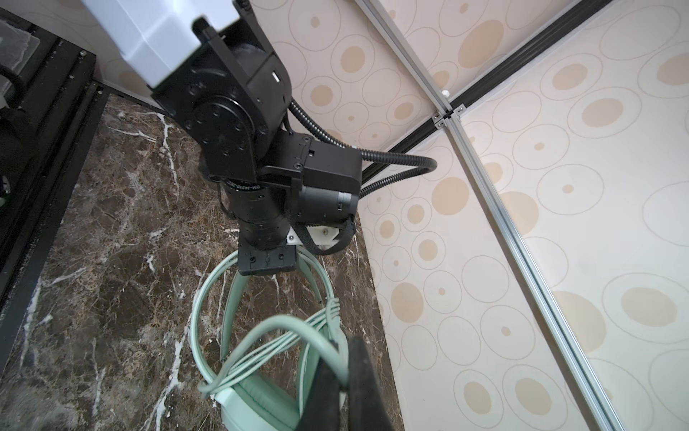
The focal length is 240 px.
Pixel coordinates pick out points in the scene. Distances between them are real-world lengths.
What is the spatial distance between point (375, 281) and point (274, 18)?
2.295ft

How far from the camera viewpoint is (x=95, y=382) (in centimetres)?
30.0

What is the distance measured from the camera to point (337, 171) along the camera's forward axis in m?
0.201

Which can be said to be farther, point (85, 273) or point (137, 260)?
point (137, 260)

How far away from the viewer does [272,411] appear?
24.1 cm

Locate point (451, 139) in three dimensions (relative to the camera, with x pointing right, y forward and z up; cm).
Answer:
(32.1, 72.3, 20.3)

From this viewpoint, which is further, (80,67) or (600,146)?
(600,146)

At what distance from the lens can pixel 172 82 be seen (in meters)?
0.136

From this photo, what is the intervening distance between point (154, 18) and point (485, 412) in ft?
2.517

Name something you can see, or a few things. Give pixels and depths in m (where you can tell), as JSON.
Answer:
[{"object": "headband", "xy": [232, 299]}, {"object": "soft padded earcup", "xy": [261, 403], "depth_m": 0.245}, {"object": "pale green cable", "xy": [195, 323]}]

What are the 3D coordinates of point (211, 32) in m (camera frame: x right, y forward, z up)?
(-0.069, 0.126, 0.088)

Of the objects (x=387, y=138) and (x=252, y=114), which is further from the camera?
(x=387, y=138)

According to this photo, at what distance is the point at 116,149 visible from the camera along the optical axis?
0.424 metres

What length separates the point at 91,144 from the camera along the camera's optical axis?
1.319ft

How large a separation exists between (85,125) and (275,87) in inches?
18.15

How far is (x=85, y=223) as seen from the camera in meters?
0.356

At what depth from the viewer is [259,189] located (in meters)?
0.206

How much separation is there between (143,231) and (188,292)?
11.9cm
